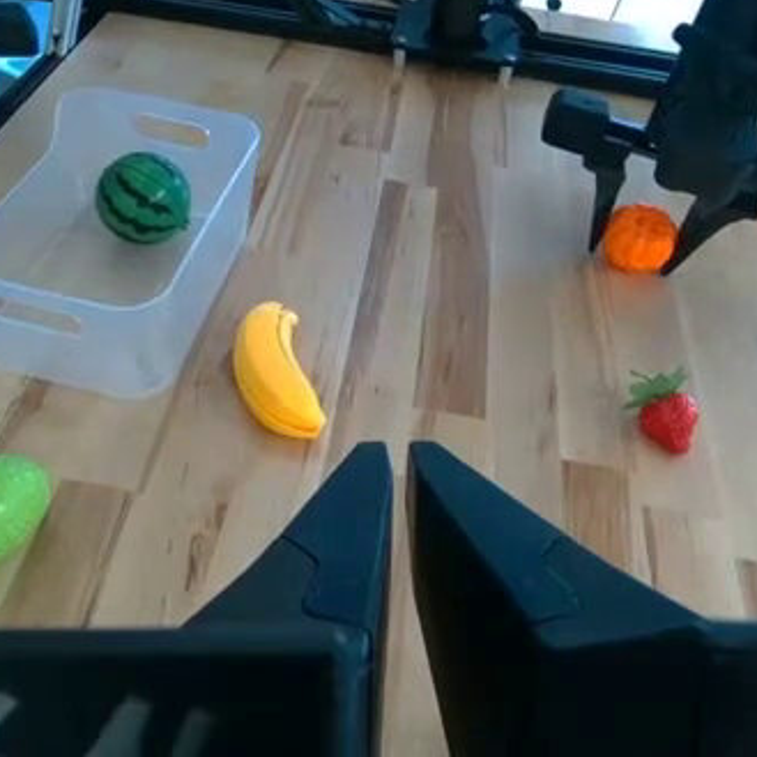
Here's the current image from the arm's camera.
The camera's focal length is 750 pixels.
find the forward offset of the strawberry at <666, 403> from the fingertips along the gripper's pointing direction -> That'd be 11.8 inches.
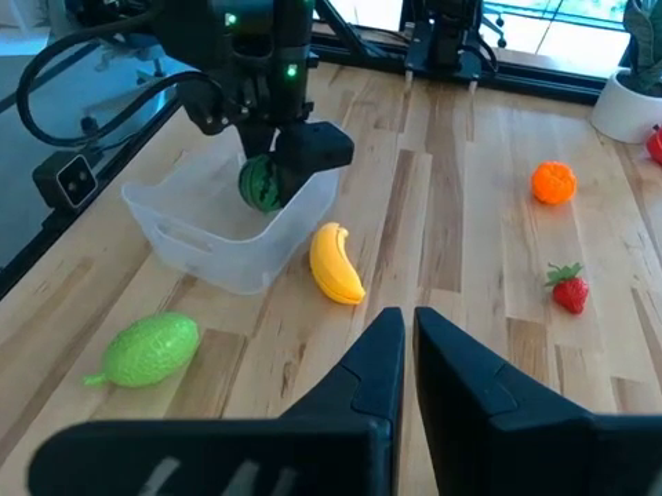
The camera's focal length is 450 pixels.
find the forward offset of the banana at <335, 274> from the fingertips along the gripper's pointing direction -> That'd be 11.0 inches.
